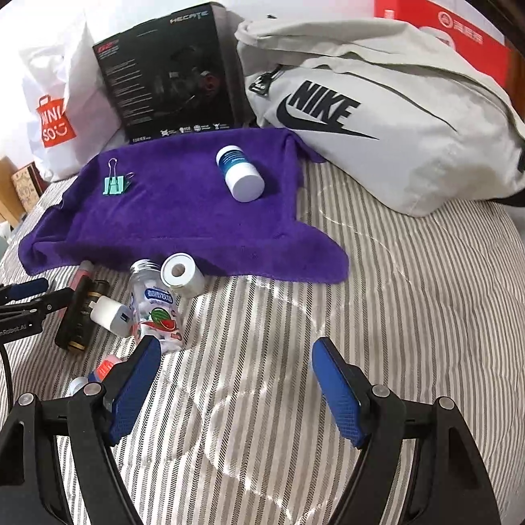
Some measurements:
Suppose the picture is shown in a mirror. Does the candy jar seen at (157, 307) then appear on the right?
Yes
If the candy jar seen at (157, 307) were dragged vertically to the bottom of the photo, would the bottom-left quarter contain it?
Yes
